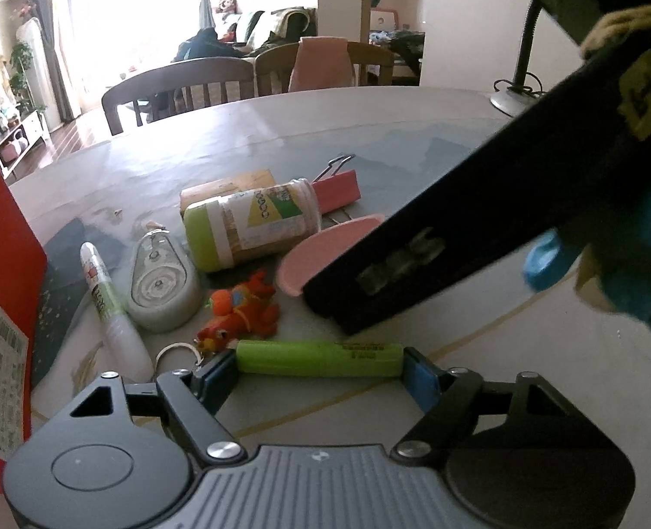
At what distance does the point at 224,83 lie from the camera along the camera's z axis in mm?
764

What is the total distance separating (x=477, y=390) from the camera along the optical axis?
0.281ft

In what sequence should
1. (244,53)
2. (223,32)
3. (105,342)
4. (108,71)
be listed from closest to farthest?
(105,342) < (244,53) < (223,32) < (108,71)

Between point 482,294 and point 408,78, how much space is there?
11.341ft

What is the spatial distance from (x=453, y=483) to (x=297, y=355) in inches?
4.22

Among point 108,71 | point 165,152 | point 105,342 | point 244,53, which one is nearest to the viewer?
point 105,342

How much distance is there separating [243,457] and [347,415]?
98 millimetres

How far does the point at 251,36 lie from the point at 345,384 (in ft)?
8.495

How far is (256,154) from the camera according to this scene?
320mm

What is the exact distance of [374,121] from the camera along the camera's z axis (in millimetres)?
388

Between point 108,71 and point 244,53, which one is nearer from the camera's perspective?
point 244,53

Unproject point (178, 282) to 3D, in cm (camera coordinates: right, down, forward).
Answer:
(-8.7, 1.0, 17.7)

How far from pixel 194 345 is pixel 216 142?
0.876 feet

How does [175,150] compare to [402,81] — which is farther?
[402,81]

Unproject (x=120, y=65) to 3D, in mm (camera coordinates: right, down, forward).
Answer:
(-2739, -2718, 3083)

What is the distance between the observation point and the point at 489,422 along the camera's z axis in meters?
0.138

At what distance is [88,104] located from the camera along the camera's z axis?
3.235 m

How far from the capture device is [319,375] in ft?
0.484

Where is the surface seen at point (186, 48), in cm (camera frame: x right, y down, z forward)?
(-88.2, -140.5, 160.0)

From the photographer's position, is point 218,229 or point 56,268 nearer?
point 218,229

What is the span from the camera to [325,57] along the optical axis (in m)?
0.833

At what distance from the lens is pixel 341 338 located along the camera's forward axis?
0.171 m

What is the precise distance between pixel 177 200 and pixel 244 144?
0.114 m
